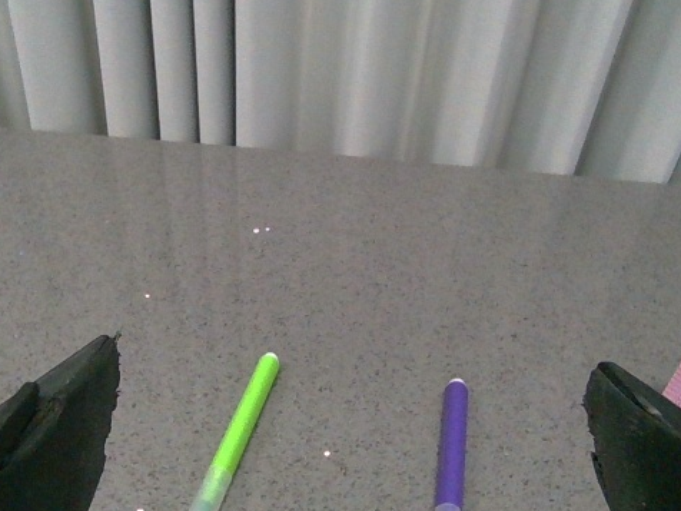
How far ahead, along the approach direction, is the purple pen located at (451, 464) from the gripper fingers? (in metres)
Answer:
about 0.148 m
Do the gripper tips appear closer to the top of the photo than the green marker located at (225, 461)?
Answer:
yes
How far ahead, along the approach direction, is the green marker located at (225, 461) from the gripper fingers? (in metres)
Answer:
about 0.147 m
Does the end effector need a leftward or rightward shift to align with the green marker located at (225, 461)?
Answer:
left
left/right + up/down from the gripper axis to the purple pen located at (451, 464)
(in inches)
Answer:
3.2 in to the right, 8.4 in down
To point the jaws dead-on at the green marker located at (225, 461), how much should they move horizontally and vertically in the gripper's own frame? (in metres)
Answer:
0.052 m to the left, 0.210 m down
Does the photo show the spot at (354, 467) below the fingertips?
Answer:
yes
